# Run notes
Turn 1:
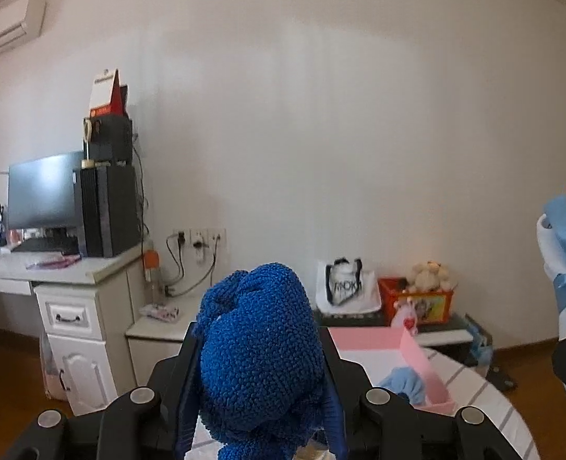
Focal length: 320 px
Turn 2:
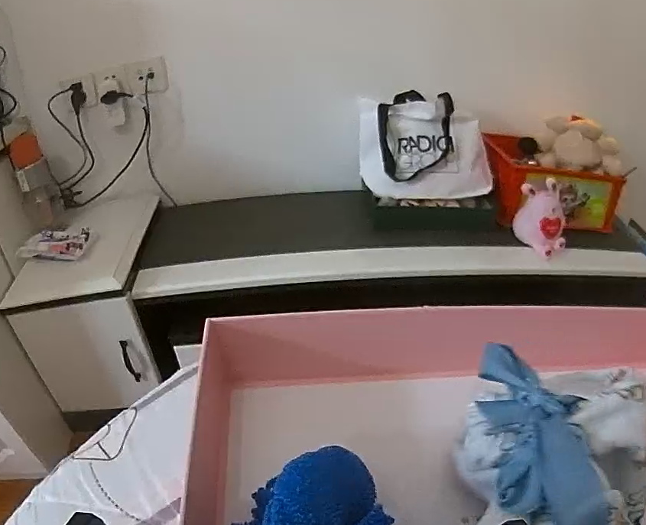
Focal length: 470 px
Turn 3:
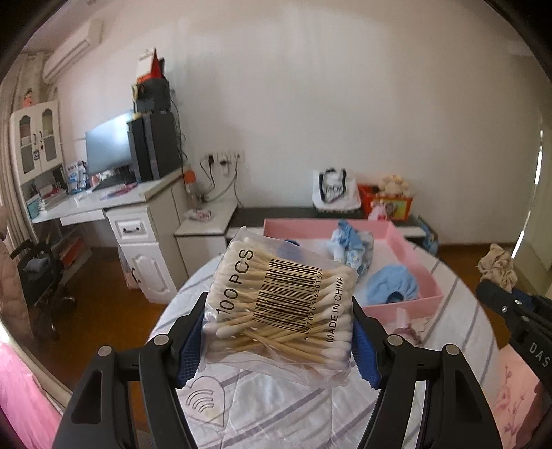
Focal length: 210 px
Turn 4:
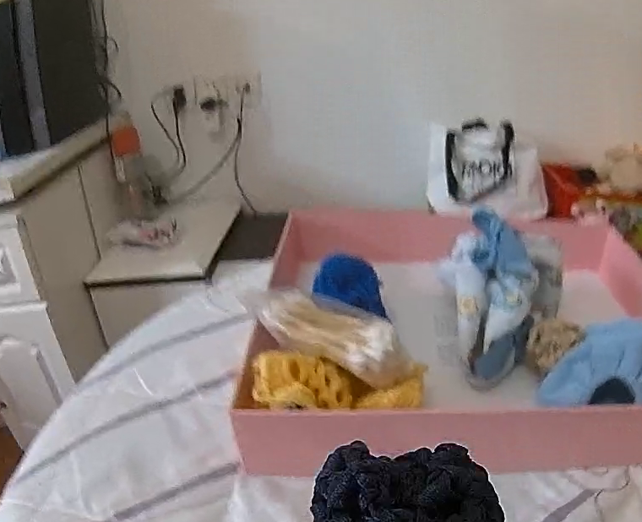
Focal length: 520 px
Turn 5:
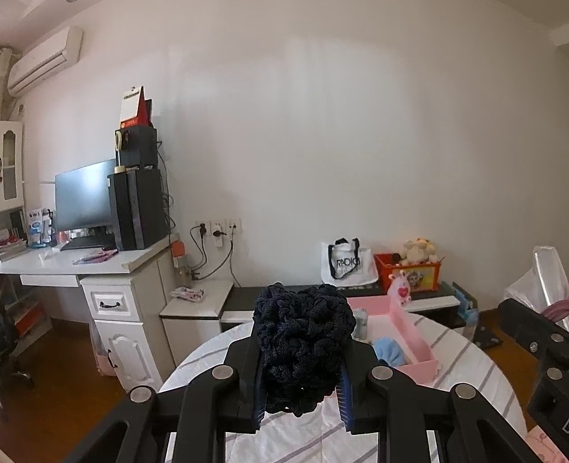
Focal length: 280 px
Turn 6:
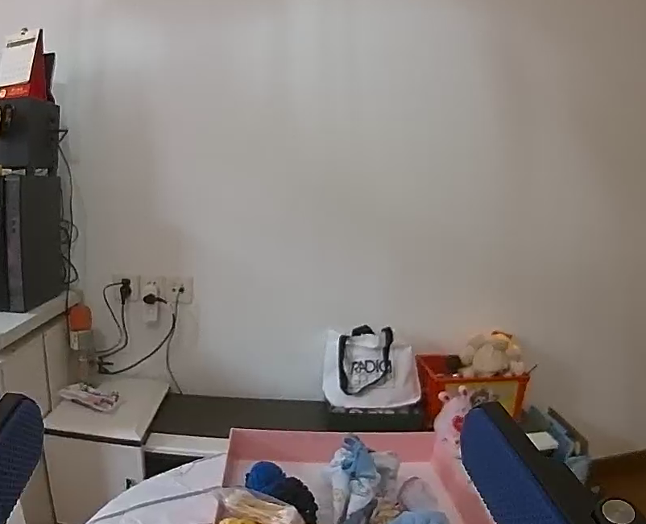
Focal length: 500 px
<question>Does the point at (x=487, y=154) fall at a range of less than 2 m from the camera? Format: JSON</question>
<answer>{"estimate": true}</answer>
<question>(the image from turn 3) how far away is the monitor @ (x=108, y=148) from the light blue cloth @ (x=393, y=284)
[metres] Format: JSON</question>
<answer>{"estimate_m": 1.86}</answer>
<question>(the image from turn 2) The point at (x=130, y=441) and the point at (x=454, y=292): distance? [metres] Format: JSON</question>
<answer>{"estimate_m": 0.84}</answer>
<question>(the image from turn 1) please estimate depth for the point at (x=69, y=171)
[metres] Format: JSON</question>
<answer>{"estimate_m": 1.42}</answer>
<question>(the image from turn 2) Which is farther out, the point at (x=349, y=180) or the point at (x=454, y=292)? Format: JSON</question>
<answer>{"estimate": "point at (x=349, y=180)"}</answer>
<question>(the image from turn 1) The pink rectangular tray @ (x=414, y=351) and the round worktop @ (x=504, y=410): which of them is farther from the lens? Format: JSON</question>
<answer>{"estimate": "pink rectangular tray"}</answer>
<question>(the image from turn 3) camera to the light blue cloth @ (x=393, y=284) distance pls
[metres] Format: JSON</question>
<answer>{"estimate_m": 0.30}</answer>
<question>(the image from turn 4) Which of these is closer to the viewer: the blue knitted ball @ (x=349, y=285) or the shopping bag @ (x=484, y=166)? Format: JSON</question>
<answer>{"estimate": "blue knitted ball"}</answer>
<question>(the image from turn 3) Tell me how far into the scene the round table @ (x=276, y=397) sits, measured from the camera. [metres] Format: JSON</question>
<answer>{"estimate_m": 0.21}</answer>
